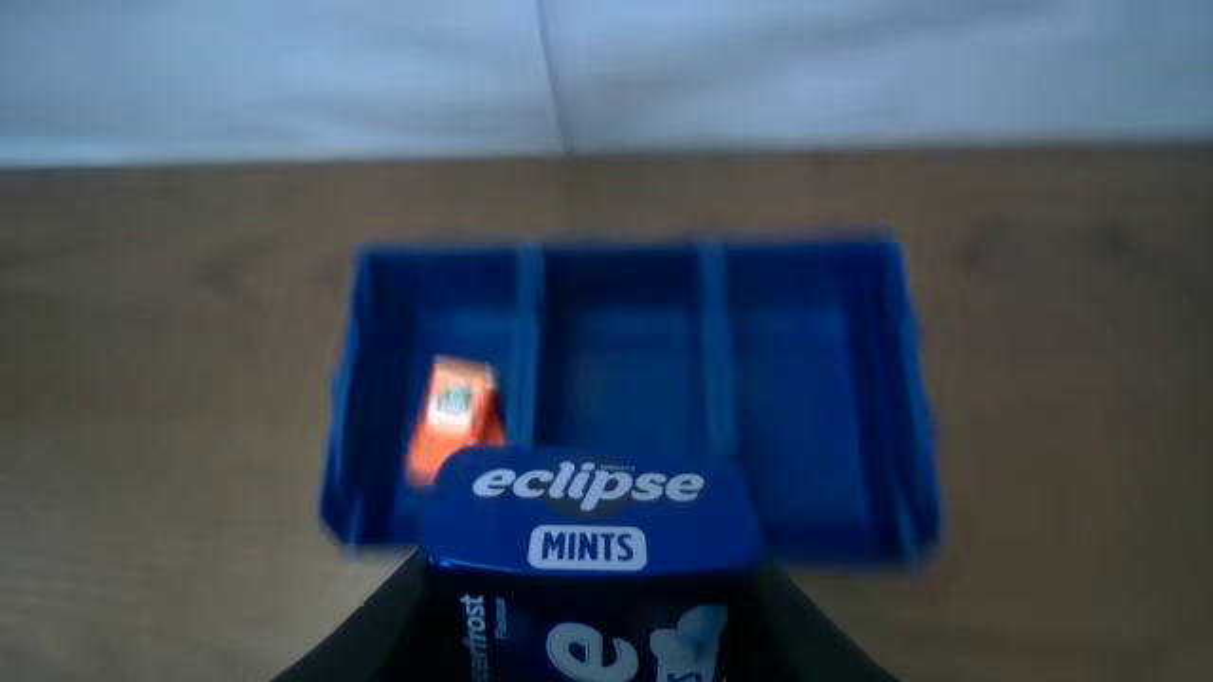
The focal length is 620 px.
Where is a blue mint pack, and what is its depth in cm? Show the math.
Position in the image: (592, 550)
Endpoints: (429, 565), (753, 565)
Apparent size = 753 − 429 = 324 px
Real size ≈ 3.4 cm
Depth = focal length × real size / apparent size = 620 × 3.4 / 324 = 6.5 cm
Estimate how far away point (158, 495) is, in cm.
39.3
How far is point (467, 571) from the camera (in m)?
0.06
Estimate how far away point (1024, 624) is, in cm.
33.7
